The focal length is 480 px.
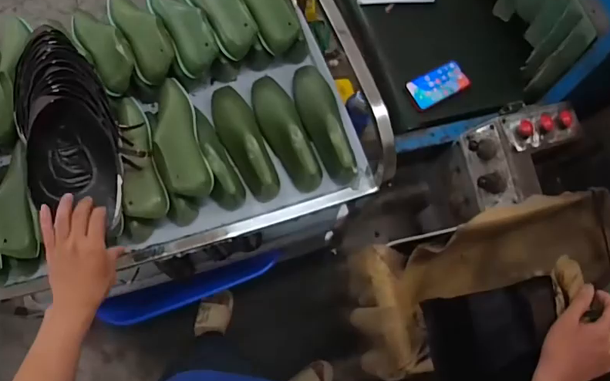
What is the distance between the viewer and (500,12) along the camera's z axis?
3.549 ft

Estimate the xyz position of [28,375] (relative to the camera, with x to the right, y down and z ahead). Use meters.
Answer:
(-0.320, 0.230, 0.469)

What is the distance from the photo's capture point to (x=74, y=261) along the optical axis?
564mm

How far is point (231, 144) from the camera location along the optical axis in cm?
88.9

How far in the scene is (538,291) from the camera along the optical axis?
0.593 m

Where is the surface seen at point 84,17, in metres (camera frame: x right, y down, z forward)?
(-0.458, -0.379, 0.890)

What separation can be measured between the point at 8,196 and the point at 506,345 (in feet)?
2.887

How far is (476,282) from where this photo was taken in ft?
3.079

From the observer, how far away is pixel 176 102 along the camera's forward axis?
849mm

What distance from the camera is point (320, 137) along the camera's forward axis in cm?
87.6

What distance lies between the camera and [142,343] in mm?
1471

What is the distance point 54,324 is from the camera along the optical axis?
1.714 ft

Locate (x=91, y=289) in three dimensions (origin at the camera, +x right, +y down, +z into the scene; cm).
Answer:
(-27.4, 13.3, 56.5)
